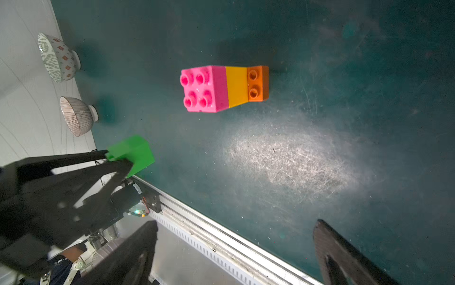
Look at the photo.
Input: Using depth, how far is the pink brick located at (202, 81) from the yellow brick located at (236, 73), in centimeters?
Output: 3.7 cm
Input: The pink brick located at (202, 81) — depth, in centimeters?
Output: 12.5 cm
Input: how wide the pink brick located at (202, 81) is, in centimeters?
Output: 3.6 cm
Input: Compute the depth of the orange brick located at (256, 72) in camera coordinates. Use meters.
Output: 0.155 m
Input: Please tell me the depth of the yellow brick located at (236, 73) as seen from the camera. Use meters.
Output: 0.147 m
